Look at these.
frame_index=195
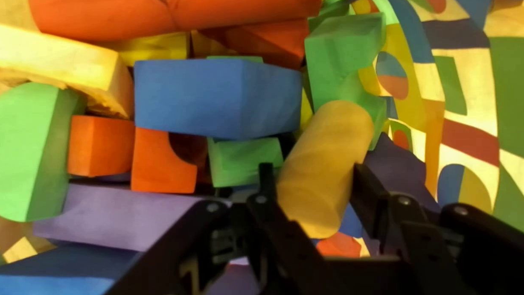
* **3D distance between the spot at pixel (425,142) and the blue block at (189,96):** 14.5 cm.
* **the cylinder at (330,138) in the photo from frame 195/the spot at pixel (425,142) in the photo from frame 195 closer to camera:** The cylinder at (330,138) in the photo from frame 195.
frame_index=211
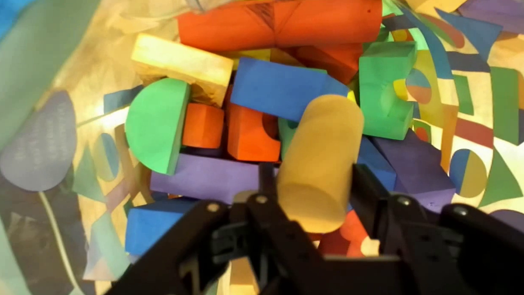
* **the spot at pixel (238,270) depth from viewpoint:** 27.3 cm.
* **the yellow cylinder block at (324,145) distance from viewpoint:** 16.8 cm.
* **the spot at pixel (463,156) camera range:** 24.2 cm.
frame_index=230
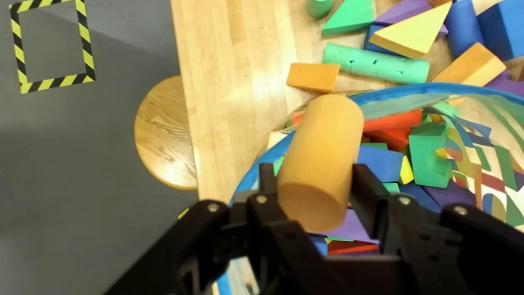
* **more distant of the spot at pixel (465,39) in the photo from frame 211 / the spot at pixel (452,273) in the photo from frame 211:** The spot at pixel (465,39) in the photo from frame 211.
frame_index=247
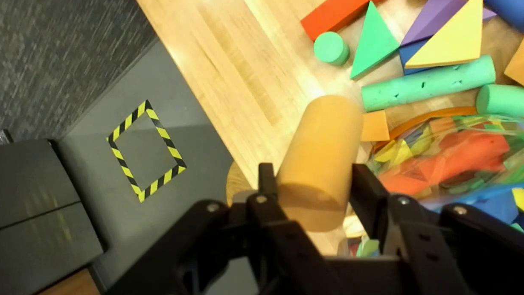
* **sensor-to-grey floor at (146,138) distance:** 203.9 cm.
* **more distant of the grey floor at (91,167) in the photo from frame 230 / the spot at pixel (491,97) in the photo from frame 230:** The grey floor at (91,167) in the photo from frame 230.
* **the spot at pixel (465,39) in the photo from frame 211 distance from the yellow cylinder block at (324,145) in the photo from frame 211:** 11.8 cm.
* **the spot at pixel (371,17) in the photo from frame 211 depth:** 23.1 cm.
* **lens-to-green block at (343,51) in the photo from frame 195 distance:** 18.1 cm.
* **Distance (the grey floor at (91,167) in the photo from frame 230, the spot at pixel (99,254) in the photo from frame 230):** 49.6 cm.
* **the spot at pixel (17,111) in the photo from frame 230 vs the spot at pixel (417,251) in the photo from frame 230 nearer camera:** The spot at pixel (417,251) in the photo from frame 230.
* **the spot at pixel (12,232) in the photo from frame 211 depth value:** 15.9 cm.
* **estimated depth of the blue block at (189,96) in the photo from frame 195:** 16.2 cm.
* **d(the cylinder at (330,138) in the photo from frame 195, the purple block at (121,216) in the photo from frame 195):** 14.2 cm.
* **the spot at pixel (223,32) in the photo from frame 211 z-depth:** 24.2 cm.
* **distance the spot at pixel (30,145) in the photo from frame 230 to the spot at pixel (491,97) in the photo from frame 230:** 218.7 cm.
